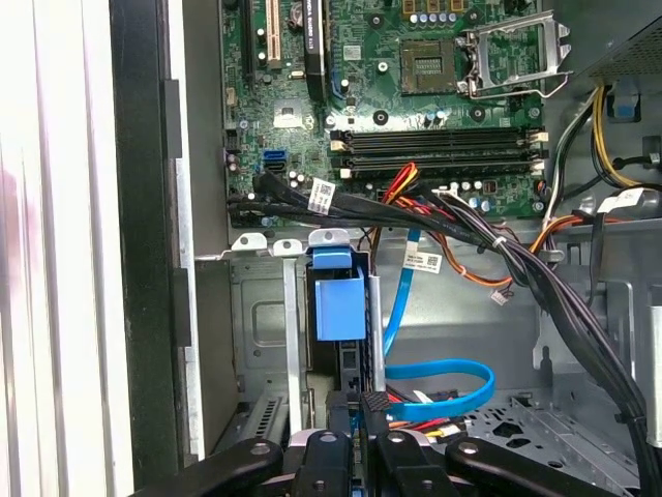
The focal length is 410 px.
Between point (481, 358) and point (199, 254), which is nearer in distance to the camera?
point (199, 254)

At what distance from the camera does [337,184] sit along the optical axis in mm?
314

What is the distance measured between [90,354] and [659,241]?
401 mm

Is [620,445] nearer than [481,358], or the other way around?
[620,445]

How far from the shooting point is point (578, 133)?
1.042 feet

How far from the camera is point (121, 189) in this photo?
15.9 cm

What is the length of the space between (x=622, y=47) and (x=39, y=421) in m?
0.505

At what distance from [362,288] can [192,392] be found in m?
0.082

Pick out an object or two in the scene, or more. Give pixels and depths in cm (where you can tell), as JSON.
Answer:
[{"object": "blue flat wire", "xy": [442, 367]}, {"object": "disk", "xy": [347, 357], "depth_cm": 18.1}]

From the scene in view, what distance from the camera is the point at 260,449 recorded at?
10.0cm

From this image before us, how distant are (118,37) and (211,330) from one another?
6.56 inches

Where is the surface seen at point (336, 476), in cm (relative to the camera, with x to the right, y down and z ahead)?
(0.2, 4.9, 8.9)

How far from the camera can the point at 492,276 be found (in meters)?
0.323

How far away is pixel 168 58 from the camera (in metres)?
0.165

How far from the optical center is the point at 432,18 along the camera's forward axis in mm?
309

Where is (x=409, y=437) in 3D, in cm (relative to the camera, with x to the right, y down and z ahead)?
(2.2, 5.0, 11.1)

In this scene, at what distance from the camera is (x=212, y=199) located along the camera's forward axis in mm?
263

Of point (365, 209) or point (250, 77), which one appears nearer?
point (365, 209)
